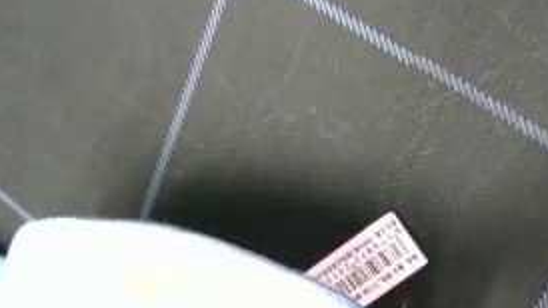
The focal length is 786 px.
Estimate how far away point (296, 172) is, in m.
0.20
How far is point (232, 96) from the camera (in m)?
0.20
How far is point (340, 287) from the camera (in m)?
0.20
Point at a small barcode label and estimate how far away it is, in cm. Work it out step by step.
Position in the image: (371, 256)
Edges: (350, 240), (389, 294)
Apparent size = √((389 − 350)² + (294 − 240)²) = 67 px
Actual size ≈ 1.6 cm
Distance from the camera = focal length × actual size / apparent size = 786 × 1.6 / 67 = 18.8 cm
